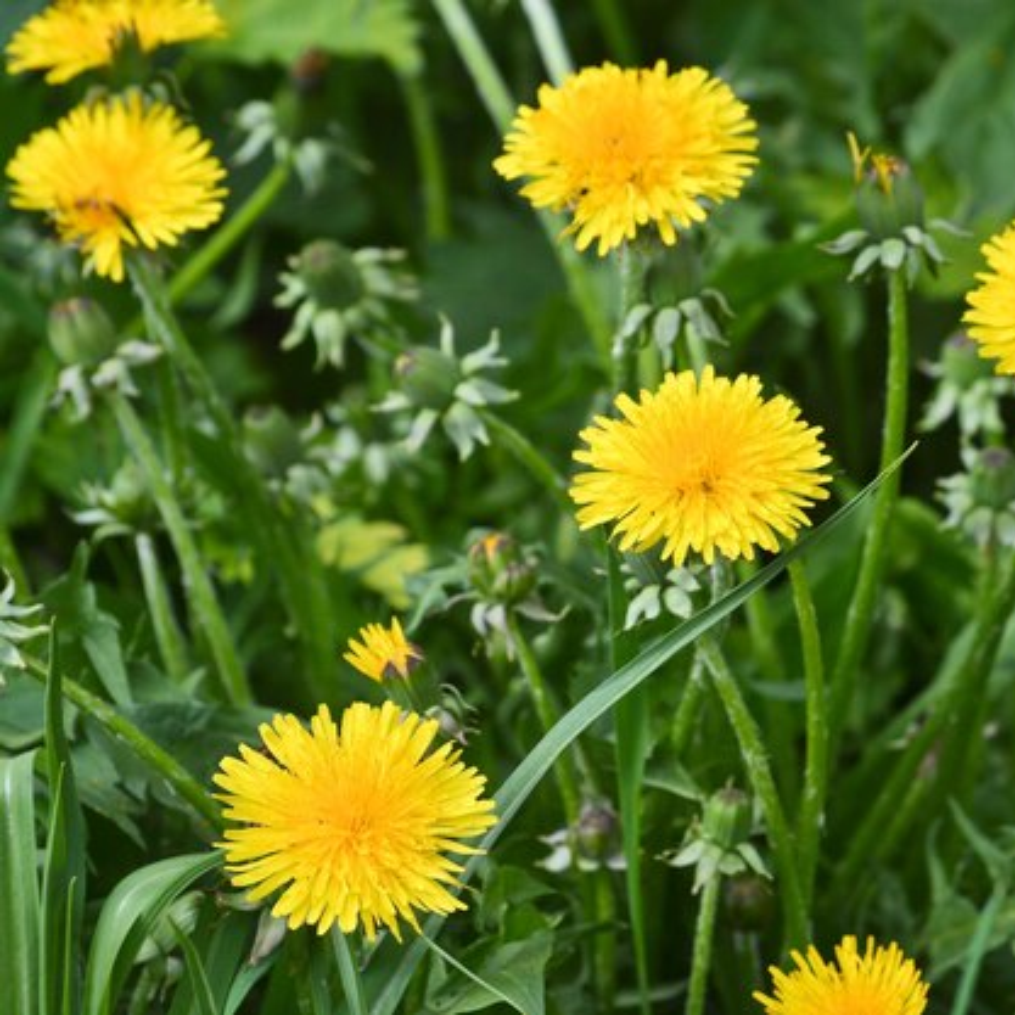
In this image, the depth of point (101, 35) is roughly 491 millimeters.
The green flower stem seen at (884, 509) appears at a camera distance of 464 millimeters.
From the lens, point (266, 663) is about 548 millimeters away.
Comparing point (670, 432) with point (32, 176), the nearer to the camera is point (670, 432).
